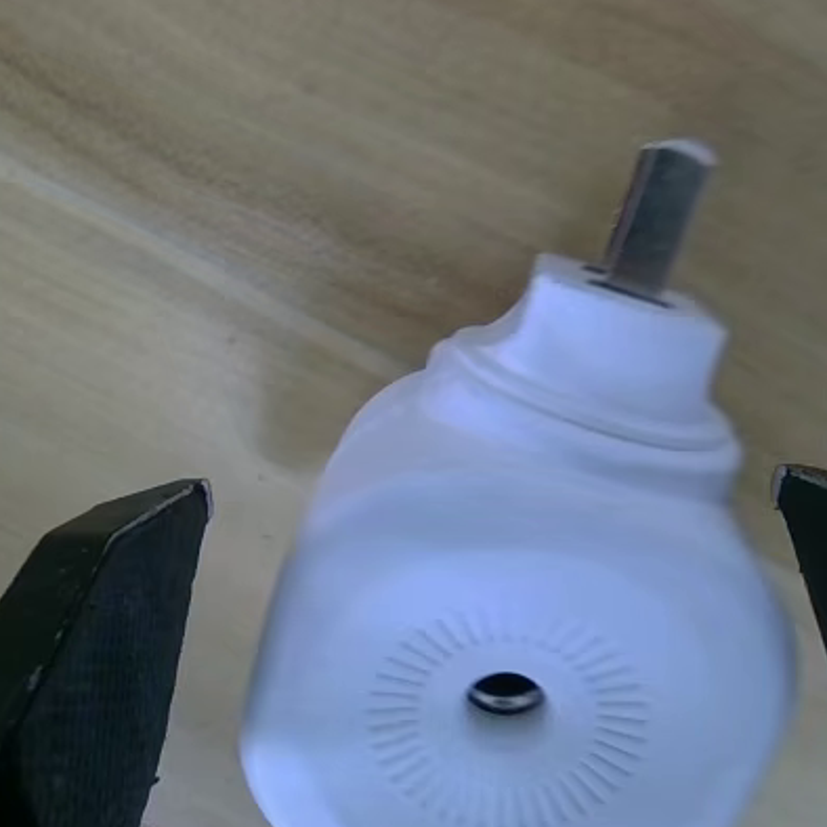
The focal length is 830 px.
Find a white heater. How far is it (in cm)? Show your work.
Pixel: (523, 702)
Edge pixels: (332, 456), (768, 587)
Apparent span = √((768 - 332)² + (587 - 456)²) = 455 px
Actual span ≈ 4.7 cm
Depth = focal length × actual span / apparent span = 830 × 4.7 / 455 = 8.6 cm
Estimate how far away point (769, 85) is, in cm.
9.7
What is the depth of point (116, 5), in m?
0.101
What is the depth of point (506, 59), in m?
0.099
